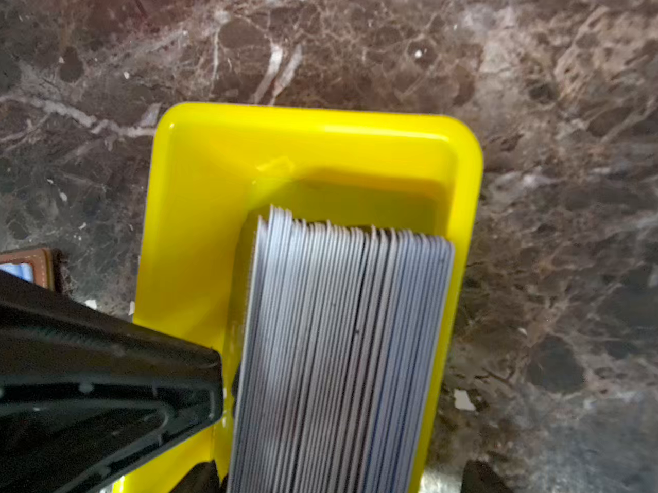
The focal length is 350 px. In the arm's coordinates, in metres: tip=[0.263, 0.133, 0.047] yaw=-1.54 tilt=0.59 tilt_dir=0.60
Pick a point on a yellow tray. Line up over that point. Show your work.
Yellow tray: pixel (307, 118)
Where the gripper would land: (333, 481)
Error right in the image ≈ -0.005 m
Error up in the image ≈ 0.091 m
Image right, in the arm's axes = (cos(yaw), sin(yaw)) = (cos(-1.54), sin(-1.54)) = (0.031, -1.000)
Image up, in the arm's axes = (-sin(yaw), cos(yaw)) = (1.000, 0.031)
Move = error right · image right + error up · image up = -0.005 · (0.031, -1.000) + 0.091 · (1.000, 0.031) = (0.091, 0.008) m
Goal = tip + move = (0.263, 0.133) + (0.091, 0.008) = (0.354, 0.141) m
Distance to move = √(0.091² + 0.008²) = 0.091 m
Lined up before the move (within 0.02 m)? 0.091 ≥ 0.02, so no
